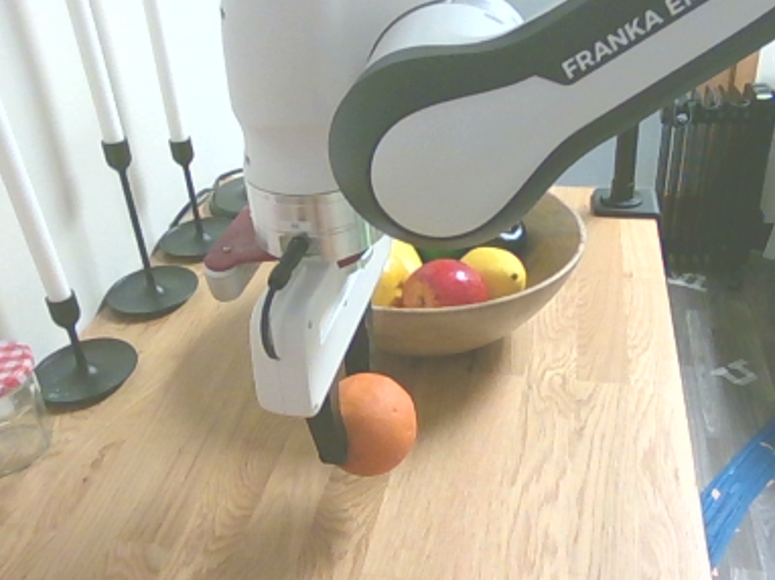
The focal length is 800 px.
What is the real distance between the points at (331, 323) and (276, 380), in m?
0.054
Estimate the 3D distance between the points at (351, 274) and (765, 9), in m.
0.300
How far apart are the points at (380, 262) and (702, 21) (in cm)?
32.2
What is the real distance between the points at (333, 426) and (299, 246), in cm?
15.0
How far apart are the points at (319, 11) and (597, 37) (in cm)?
15.2
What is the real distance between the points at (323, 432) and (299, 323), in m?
0.145
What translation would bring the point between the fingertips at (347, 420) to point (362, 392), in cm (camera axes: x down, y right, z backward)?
-1.8, 1.0, -2.1
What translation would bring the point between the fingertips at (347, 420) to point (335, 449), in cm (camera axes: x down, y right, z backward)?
1.3, -0.7, 3.5
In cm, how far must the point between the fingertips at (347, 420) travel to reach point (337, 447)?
4.0
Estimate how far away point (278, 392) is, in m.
0.470
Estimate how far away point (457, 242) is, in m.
0.375
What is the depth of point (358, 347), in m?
0.610
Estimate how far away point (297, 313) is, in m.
0.452
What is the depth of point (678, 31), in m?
0.328
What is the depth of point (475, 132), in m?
0.342
